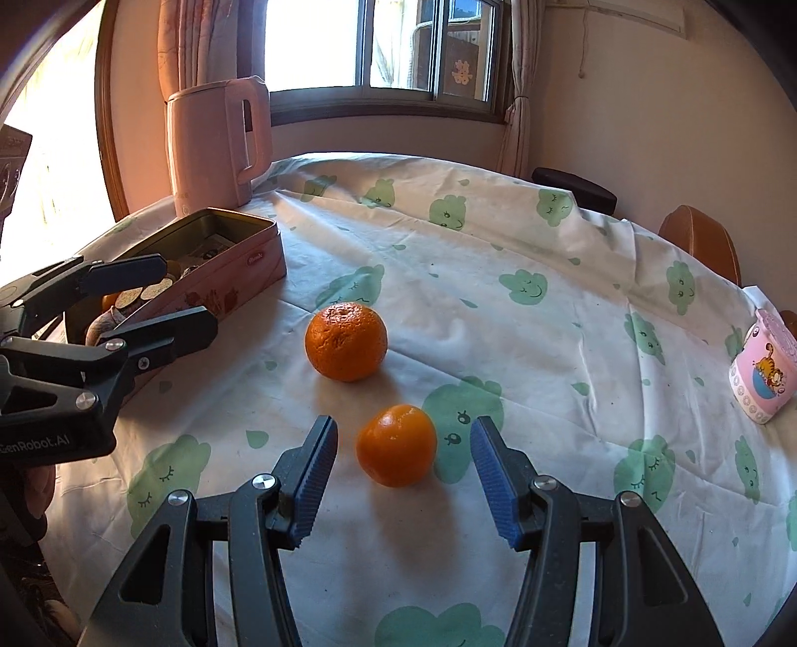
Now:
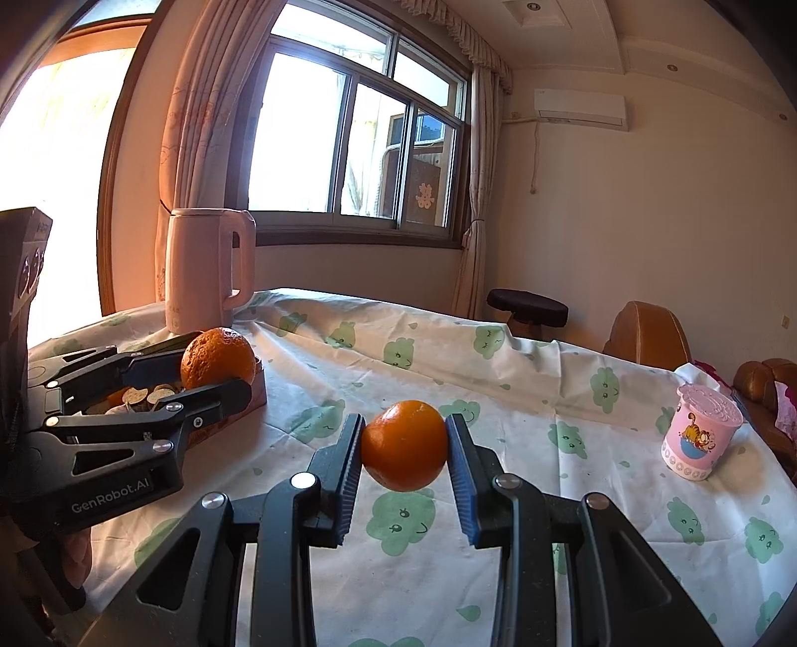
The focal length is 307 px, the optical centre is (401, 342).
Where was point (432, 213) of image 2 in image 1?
[470, 88]
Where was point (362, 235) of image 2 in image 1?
[395, 106]
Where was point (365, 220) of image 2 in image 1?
[397, 92]
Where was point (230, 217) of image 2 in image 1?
[237, 85]
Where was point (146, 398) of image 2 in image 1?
[139, 297]
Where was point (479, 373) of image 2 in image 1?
[544, 242]
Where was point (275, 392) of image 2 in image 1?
[297, 262]
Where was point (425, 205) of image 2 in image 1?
[462, 81]
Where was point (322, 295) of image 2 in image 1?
[353, 154]
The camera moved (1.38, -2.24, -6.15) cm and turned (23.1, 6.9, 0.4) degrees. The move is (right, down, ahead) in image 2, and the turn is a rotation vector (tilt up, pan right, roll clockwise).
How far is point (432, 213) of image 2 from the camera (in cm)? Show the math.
Match in image 1: (470, 88)
Lens distortion: too large to triangulate
Depth ~ 216.2 cm
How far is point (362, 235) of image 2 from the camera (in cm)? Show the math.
Match in image 1: (395, 106)
Lens distortion: too large to triangulate
Depth ~ 158.8 cm
